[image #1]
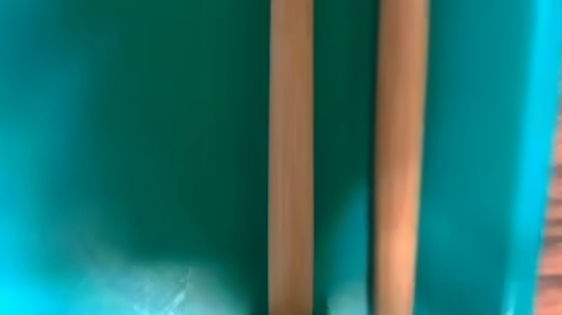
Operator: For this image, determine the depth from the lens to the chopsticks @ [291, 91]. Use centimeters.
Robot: 8.9
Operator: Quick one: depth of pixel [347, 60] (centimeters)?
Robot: 9.0
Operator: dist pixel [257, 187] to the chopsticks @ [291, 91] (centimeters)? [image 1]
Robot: 1.9
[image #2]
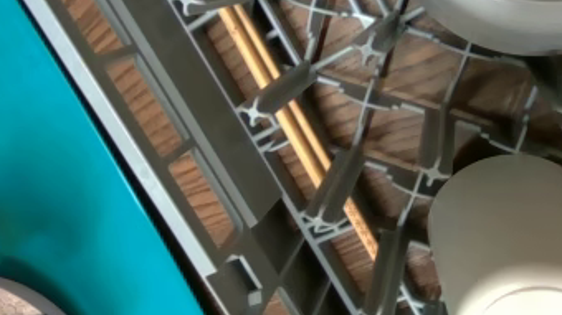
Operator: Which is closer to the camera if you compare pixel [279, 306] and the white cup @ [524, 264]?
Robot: white cup @ [524, 264]
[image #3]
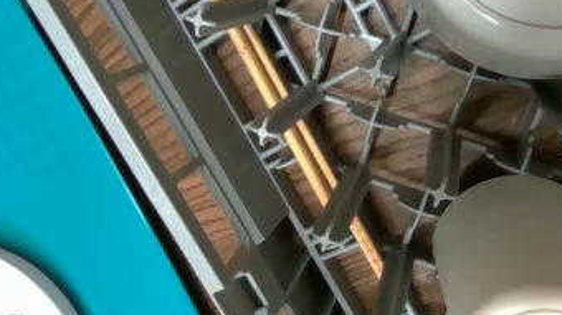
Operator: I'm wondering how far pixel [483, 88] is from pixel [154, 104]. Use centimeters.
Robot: 19.5
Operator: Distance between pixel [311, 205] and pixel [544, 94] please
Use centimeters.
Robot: 13.9
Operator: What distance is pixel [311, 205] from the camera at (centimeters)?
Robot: 31.9
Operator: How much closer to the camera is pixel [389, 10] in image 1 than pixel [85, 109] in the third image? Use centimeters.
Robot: 26.9
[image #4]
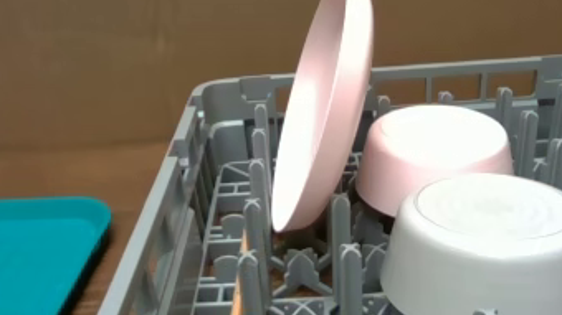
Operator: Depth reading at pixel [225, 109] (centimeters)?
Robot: 51.0
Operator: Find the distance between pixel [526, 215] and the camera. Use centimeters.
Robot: 26.7
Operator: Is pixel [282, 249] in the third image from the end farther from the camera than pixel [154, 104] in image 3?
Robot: nope
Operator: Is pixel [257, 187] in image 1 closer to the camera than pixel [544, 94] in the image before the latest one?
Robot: yep
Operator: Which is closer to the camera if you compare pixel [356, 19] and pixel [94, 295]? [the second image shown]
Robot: pixel [356, 19]
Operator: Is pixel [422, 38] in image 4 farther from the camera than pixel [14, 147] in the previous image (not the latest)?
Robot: yep
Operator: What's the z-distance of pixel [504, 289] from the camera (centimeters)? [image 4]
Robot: 24.2
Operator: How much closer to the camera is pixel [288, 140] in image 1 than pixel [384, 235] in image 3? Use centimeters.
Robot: 21.8
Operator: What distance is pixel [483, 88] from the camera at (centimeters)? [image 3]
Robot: 26.9
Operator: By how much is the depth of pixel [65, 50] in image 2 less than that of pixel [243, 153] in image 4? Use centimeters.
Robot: 29.8
